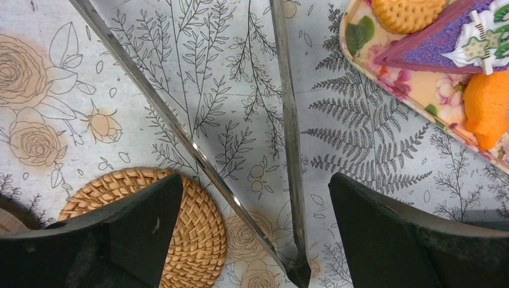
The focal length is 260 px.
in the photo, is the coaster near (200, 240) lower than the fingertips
yes
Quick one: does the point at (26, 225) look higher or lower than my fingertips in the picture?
lower
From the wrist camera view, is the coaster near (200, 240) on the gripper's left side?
yes
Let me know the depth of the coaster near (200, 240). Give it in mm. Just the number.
174
